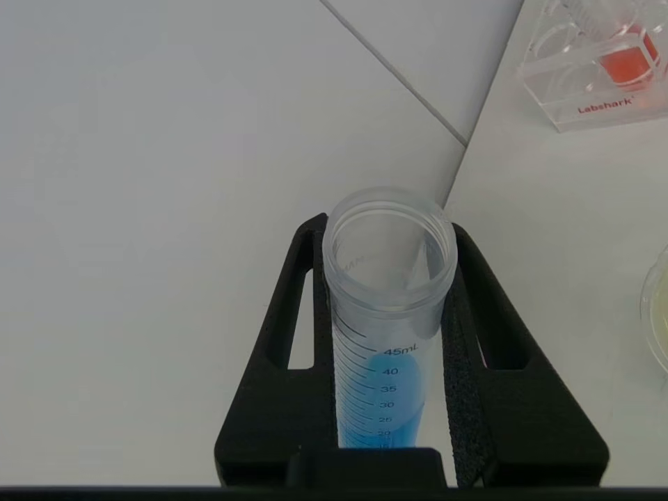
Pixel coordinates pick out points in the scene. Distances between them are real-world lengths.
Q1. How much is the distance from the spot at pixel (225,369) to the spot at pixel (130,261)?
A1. 4.0 inches

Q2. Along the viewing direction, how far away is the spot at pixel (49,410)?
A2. 10.7 inches

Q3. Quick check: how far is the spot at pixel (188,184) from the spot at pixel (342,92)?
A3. 6.0 inches

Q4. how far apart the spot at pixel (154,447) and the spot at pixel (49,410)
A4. 2.7 inches

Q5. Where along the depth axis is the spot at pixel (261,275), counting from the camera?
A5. 13.5 inches

